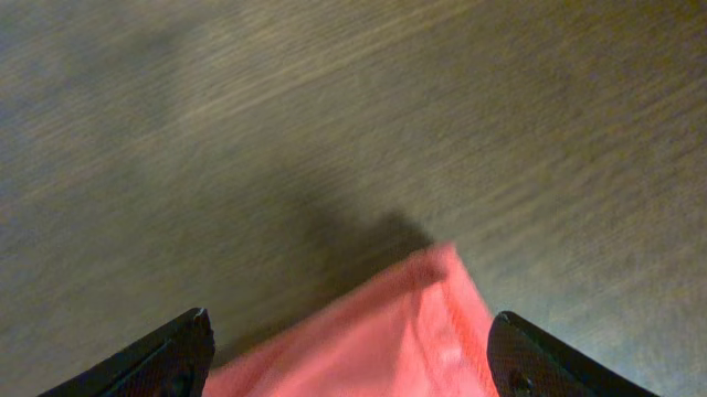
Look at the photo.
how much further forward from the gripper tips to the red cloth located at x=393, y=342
1.0 inches from the fingertips.
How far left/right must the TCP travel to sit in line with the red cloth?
Estimate: 0.6 inches right.
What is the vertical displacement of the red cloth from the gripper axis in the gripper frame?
Should be 1.2 inches down.
